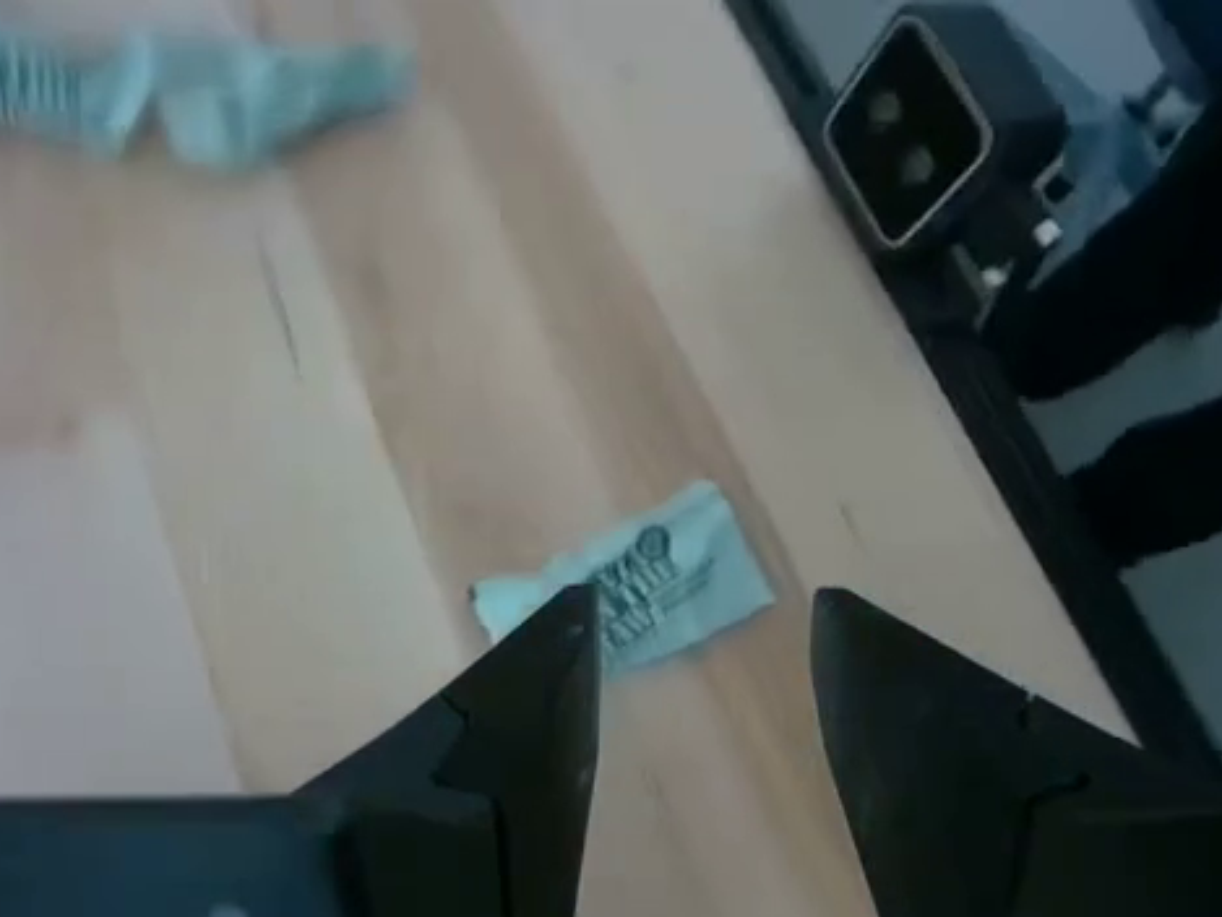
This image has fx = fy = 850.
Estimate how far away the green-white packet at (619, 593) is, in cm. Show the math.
Physical size ≈ 2.9 cm
Edge pixels: (594, 538), (650, 661)
Size in pixels = √((650 - 594)² + (661 - 538)²) = 135 px
Distance = focal length × physical size / size in pixels = 850 × 2.9 / 135 = 18.3 cm
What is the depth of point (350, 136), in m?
0.210
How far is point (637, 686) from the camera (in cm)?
17.8
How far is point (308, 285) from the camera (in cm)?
19.3
